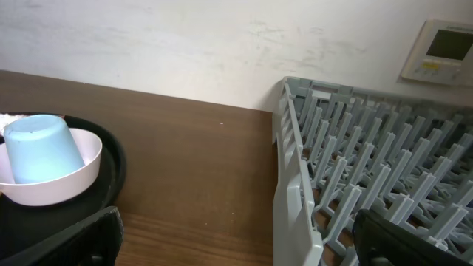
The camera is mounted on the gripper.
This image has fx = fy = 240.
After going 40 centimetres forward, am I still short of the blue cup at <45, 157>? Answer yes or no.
No.
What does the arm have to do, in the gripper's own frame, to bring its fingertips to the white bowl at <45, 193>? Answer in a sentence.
Shift 20.9 centimetres to the left, 9.9 centimetres down and 13.6 centimetres forward.
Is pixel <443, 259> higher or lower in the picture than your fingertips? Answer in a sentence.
In the picture, pixel <443, 259> appears lower than the fingertips.
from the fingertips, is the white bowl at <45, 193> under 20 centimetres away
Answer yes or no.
No.
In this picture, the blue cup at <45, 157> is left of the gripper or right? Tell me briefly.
Left, no doubt.
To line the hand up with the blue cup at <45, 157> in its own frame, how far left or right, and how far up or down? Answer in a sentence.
Move the gripper 20.7 centimetres to the left and 6.2 centimetres down.
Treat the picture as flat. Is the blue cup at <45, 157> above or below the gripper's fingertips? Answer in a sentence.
In the picture, the blue cup at <45, 157> is above the gripper's fingertips.
